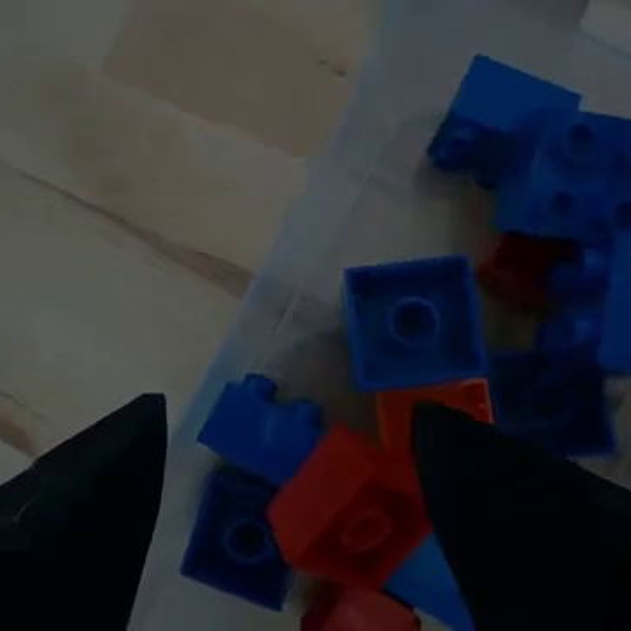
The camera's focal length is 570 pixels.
If the blue brick near [500, 97] slid steadily rightward across the picture while the red block near [347, 514] stayed put, would their side-to-side gap shrink at first?
A) no B) yes
=> A)
Left or right: which direction should I push the small blue block near [421, 584] to widen its gap from the photo's centre line?
A) right B) left
=> A)
Scanning the photo from the right edge inward, does the blue brick near [500, 97] show up later than the red block near [347, 514]?
A) yes B) no
=> B)
Seen through the back of a slide of this image, which side holds the small blue block near [421, 584], left or right?
A) left B) right
=> A)
